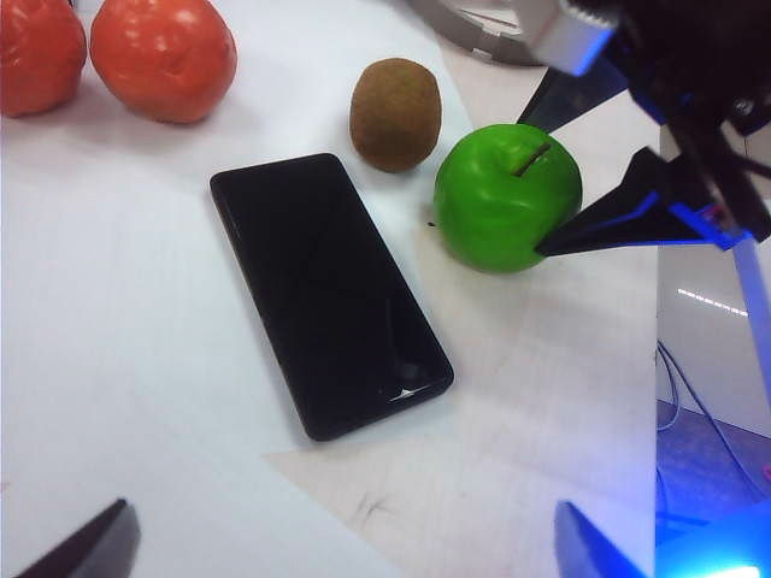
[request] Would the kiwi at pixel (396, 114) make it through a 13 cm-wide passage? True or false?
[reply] True.
